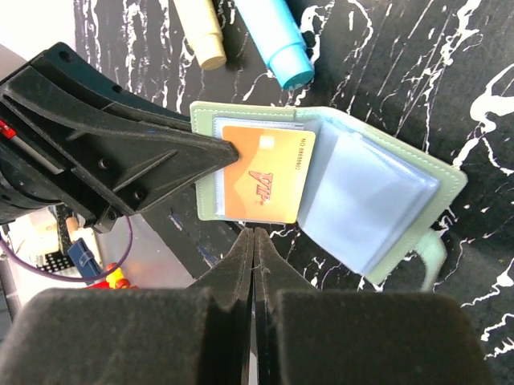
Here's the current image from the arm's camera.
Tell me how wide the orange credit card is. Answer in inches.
2.0 in
